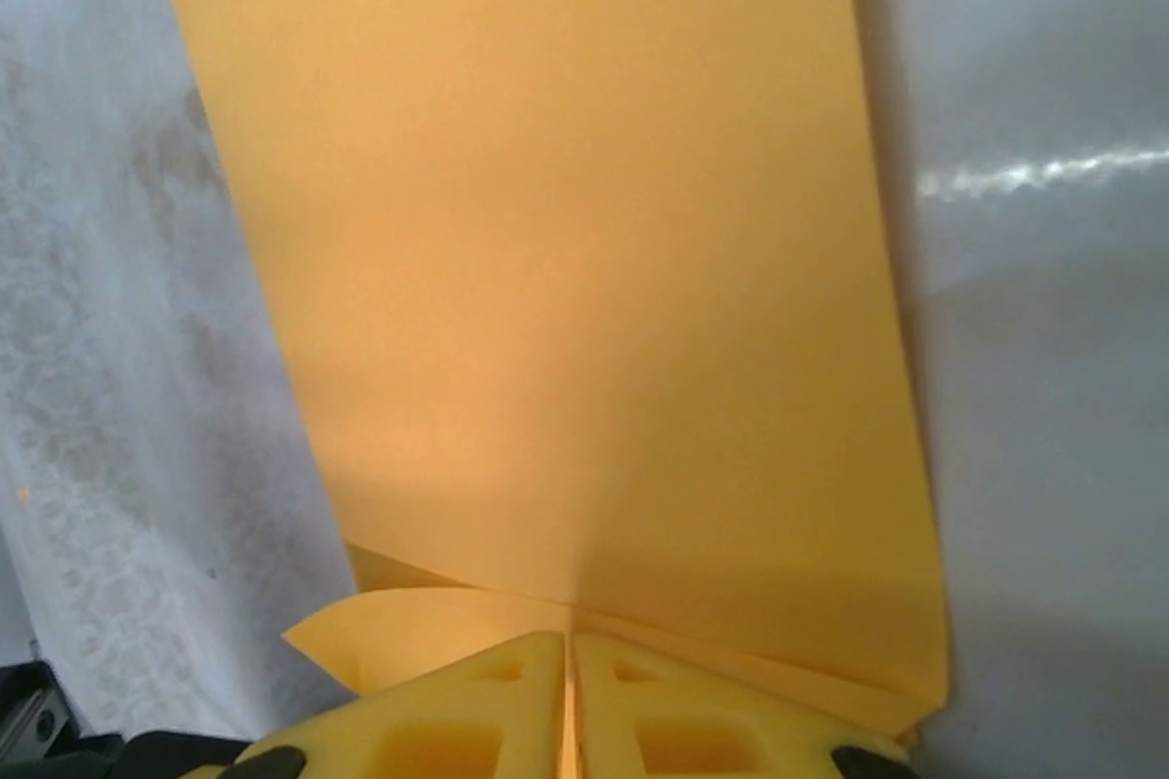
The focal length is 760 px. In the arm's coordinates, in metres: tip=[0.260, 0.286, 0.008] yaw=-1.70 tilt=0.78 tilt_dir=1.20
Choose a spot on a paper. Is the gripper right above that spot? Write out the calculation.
Paper: at (550, 161)
Spot straight below the gripper: (581, 662)
Offset right in the picture ≈ -0.002 m
Offset up in the picture ≈ 0.059 m
Picture right, in the arm's axes = (cos(yaw), sin(yaw)) = (cos(-1.70), sin(-1.70)) = (-0.129, -0.992)
Picture up, in the arm's axes = (-sin(yaw), cos(yaw)) = (0.992, -0.129)
Move = offset right × picture right + offset up × picture up = -0.002 × (-0.129, -0.992) + 0.059 × (0.992, -0.129) = (0.059, -0.006) m
Goal = tip + move = (0.260, 0.286) + (0.059, -0.006) = (0.319, 0.280) m
Length of the move = √(0.059² + (-0.006)²) = 0.059 m
Lined up (within 0.02 m)? 0.059 ≥ 0.02, so no
